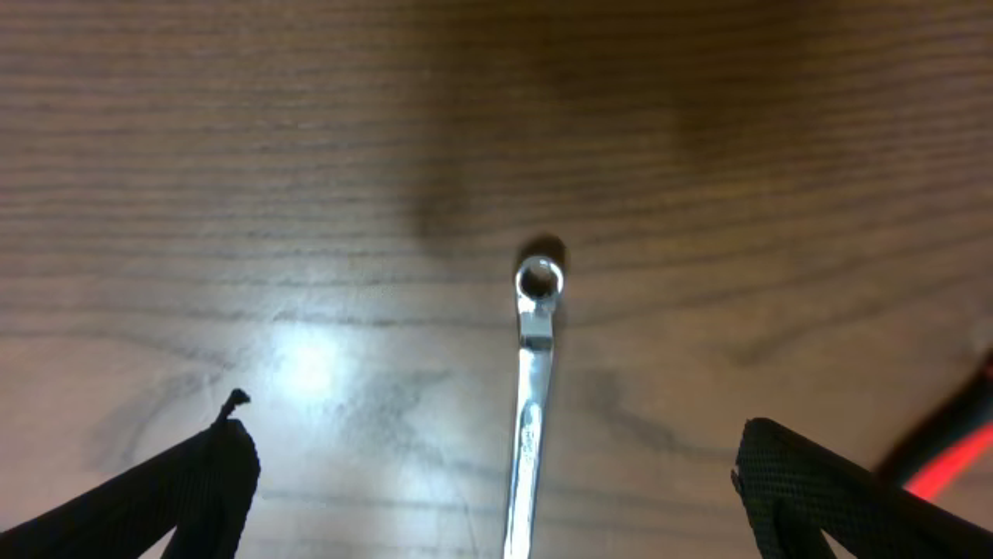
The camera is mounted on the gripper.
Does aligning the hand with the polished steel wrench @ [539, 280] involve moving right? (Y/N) Y
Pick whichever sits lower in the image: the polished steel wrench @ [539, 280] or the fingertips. the fingertips
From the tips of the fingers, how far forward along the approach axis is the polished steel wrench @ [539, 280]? 0.075 m
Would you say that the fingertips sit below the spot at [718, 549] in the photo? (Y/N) N
